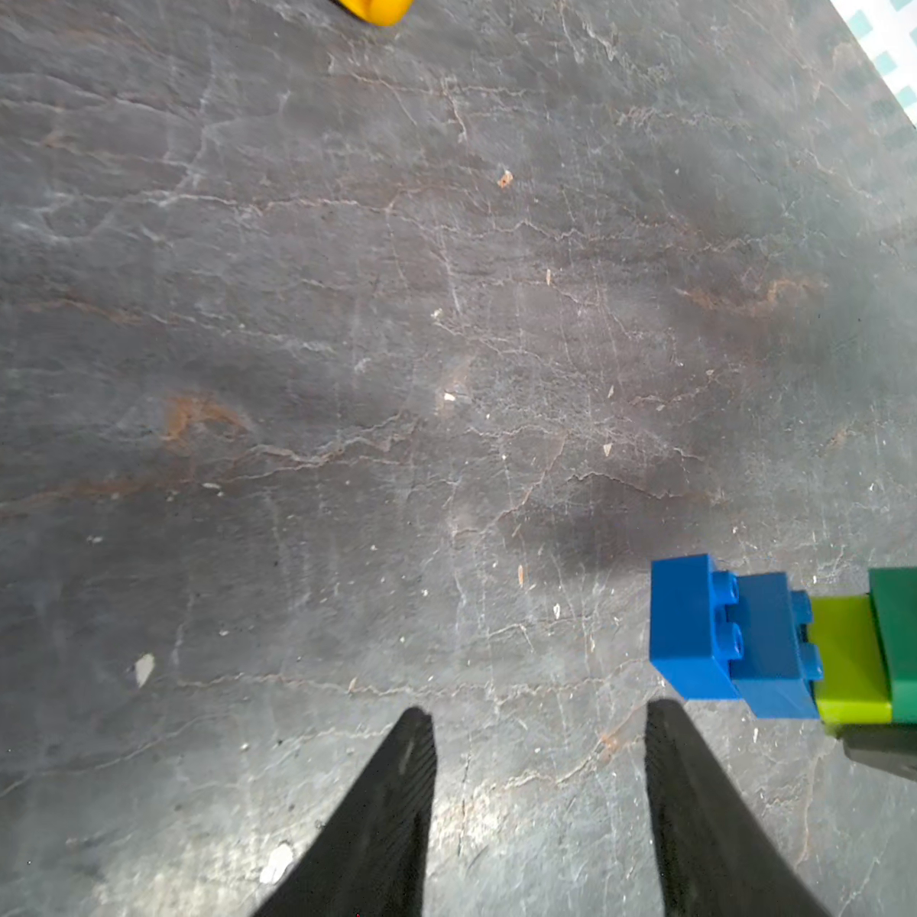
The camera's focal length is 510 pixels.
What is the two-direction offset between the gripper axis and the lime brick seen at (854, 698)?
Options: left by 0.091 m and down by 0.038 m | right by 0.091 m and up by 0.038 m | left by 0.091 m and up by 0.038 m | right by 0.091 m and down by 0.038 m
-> right by 0.091 m and down by 0.038 m
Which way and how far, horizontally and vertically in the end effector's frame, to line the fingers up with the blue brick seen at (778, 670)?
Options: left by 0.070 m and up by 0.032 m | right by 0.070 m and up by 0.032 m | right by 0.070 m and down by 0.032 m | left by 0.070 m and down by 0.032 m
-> right by 0.070 m and down by 0.032 m
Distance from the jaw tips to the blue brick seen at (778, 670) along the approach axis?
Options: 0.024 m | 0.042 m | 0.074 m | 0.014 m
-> 0.042 m
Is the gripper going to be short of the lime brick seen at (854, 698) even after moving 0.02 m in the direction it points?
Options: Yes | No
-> Yes
